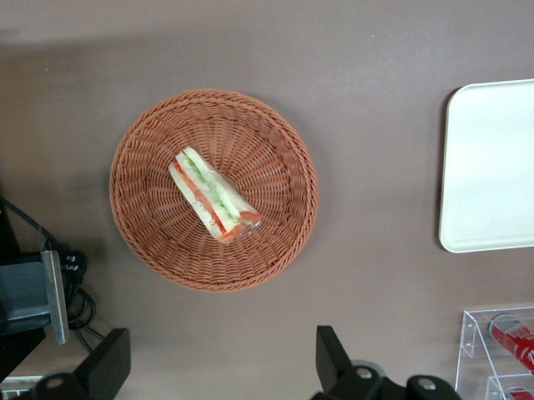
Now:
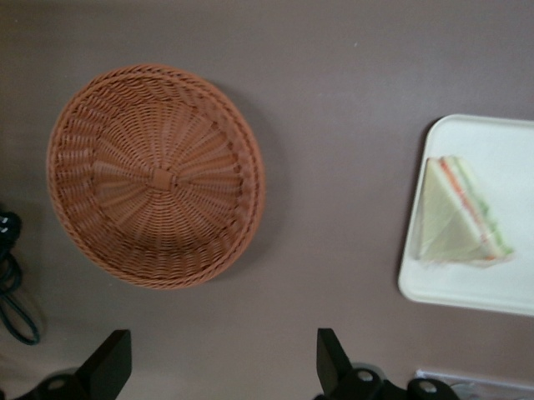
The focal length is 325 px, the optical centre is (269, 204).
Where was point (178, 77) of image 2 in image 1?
[223, 97]
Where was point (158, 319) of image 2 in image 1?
[230, 318]
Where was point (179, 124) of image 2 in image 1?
[224, 138]
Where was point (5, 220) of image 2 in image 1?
[73, 258]
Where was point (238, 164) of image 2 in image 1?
[284, 164]
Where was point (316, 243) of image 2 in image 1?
[363, 221]
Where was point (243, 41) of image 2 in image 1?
[269, 50]
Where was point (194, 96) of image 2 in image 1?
[237, 111]
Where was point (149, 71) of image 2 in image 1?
[195, 96]
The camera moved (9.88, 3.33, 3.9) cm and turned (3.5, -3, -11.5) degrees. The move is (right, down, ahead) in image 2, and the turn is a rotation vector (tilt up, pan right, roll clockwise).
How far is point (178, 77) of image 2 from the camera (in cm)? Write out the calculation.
Same point in image 1: (223, 97)
Lens distortion: small
Without the rotation = (223, 97) rotated by (-3.5, 3, 11.5) degrees = (261, 114)
Shift in x = 261 - 178 = 83 px
Pixels from centre = 261 - 269 = -8 px
Depth = (focal length * move right - pixels from centre * move ahead) / shift = (325 * 9.88 - (-8) * 3.9) / 83 = (3211 - (-31.2)) / 83 = 3242.2 / 83 = 39.1 cm
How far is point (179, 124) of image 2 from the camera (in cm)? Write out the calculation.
Same point in image 1: (224, 138)
Lens distortion: small
Without the rotation = (224, 138) rotated by (-3.5, 3, 11.5) degrees = (253, 153)
Shift in x = 253 - 179 = 74 px
Pixels from centre = 253 - 269 = -16 px
Depth = (focal length * move right - pixels from centre * move ahead) / shift = (325 * 9.88 - (-16) * 3.9) / 74 = (3211 - (-62.4)) / 74 = 3273.4 / 74 = 44.2 cm
